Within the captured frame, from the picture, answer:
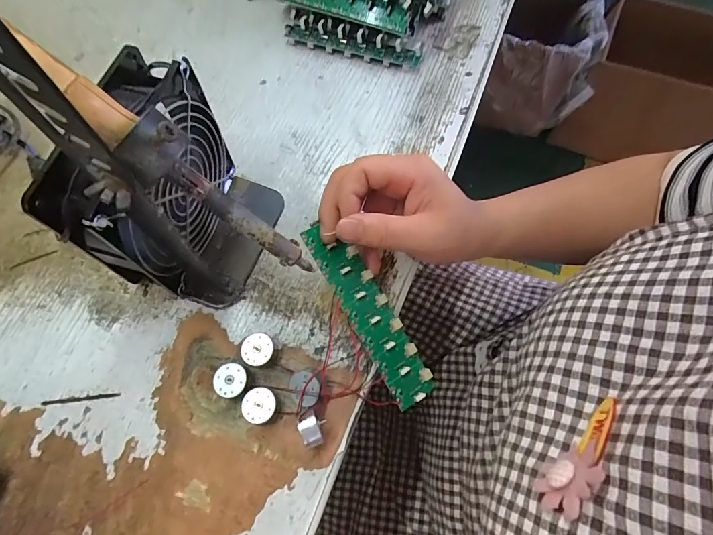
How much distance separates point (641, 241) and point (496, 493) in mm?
180

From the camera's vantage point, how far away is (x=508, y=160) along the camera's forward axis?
126.3cm

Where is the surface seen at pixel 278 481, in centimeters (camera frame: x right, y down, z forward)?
(-5.1, 14.0, 26.2)

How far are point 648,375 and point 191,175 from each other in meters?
0.248

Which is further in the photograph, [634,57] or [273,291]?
[634,57]

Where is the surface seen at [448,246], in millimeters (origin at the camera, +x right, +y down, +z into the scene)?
(59, -14, 257)

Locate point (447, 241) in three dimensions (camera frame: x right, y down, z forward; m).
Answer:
(0.058, -0.017, 0.256)

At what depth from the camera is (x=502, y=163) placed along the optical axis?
1.260m

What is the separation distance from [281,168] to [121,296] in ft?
0.540

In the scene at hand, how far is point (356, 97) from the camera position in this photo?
1.247 feet

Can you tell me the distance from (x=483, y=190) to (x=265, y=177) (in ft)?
3.682

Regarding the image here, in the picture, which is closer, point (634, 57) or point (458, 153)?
point (458, 153)

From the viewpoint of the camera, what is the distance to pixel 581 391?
0.228 meters

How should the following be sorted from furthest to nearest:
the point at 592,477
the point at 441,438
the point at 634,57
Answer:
the point at 634,57 > the point at 441,438 > the point at 592,477

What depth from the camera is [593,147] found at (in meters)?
1.172

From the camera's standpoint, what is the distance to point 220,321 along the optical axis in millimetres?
299

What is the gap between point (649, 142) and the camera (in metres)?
1.179

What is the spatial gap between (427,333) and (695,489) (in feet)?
0.975

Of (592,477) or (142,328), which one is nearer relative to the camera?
(592,477)

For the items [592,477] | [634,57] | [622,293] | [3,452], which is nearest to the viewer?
[592,477]

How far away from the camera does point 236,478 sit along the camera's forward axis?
0.263m

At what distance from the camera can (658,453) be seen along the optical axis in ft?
0.561

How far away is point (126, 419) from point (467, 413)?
0.259 m
